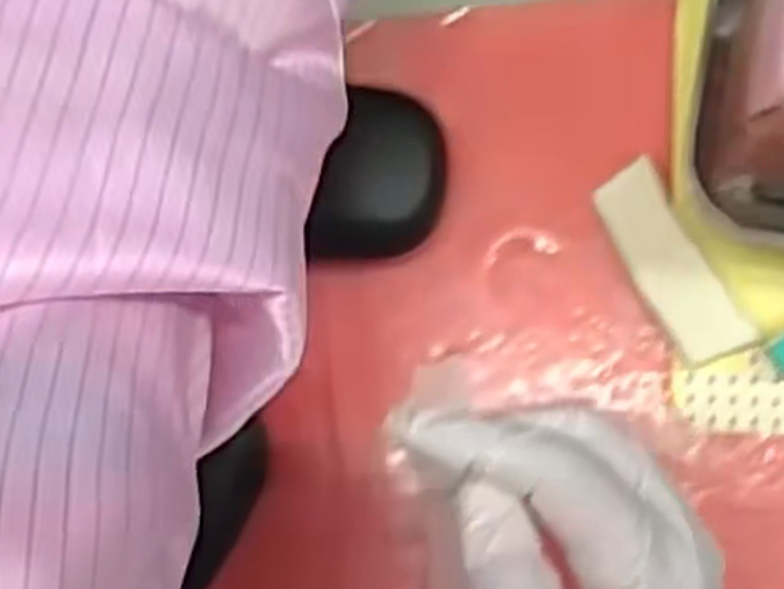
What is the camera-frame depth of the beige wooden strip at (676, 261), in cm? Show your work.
Edges: (613, 175), (725, 356)
Physical span parallel to the image plane ≈ 7.1 cm
Span in the image = √((725 − 613)² + (356 − 175)²) = 213 px
Focal length ≈ 1140 px
Depth = focal length × physical span / span in the image = 1140 × 7.1 / 213 = 38.0 cm
